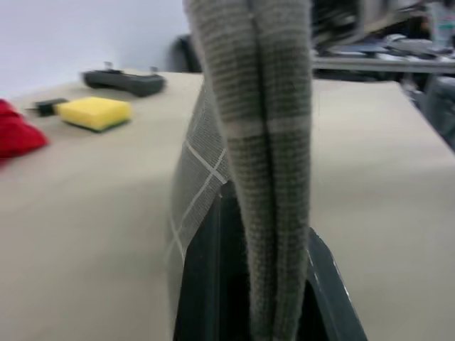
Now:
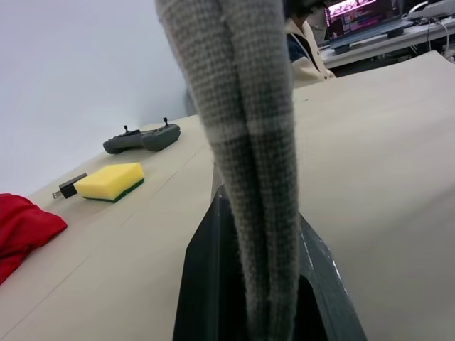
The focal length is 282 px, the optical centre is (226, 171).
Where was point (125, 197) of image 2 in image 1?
[110, 131]
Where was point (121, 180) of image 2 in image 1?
[109, 114]
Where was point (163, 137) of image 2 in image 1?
[150, 85]
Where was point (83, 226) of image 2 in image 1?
[66, 147]
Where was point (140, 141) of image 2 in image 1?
[124, 82]
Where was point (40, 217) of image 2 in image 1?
[25, 127]
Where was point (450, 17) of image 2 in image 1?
[415, 56]
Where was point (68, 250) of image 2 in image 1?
[54, 165]
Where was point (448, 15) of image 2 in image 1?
[414, 55]
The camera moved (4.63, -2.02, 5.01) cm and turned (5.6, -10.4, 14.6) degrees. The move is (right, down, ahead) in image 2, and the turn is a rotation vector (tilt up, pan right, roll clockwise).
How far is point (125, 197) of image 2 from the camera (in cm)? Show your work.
In image 1: (110, 131)
Lens distortion: small
Without the rotation = (110, 131) rotated by (-5.6, 10.4, -14.6) degrees = (164, 182)
Parallax in x = 164 - 125 = 39 px
Pixels from centre = 164 - 226 = -62 px
Depth = (focal length × move right - pixels from centre × move ahead) / parallax = (282 × 4.63 - (-62) × 5.01) / 39 = (1305.66 - (-310.62)) / 39 = 1616.28 / 39 = 41.4 cm
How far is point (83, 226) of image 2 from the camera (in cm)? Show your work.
In image 1: (66, 147)
Lens distortion: small
Without the rotation = (66, 147) rotated by (-5.6, 10.4, -14.6) degrees = (130, 207)
Parallax in x = 130 - 83 = 47 px
Pixels from centre = 130 - 226 = -96 px
Depth = (focal length × move right - pixels from centre × move ahead) / parallax = (282 × 4.63 - (-96) × 5.01) / 47 = (1305.66 - (-480.96)) / 47 = 1786.62 / 47 = 38.0 cm
